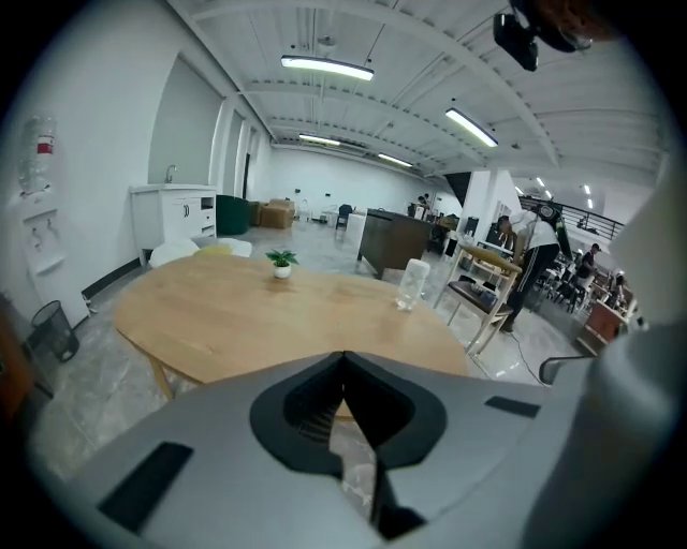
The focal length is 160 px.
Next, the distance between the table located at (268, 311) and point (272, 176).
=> About 5.61 metres
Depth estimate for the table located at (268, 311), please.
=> About 0.36 metres
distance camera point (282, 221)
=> About 3.51 metres
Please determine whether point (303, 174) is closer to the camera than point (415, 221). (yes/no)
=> No
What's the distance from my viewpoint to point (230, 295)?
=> About 0.37 metres
